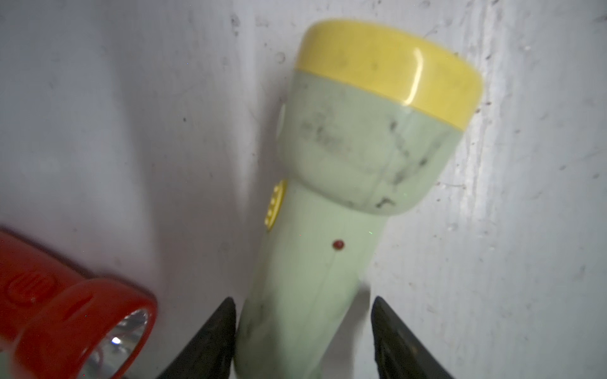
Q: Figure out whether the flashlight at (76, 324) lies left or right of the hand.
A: Left
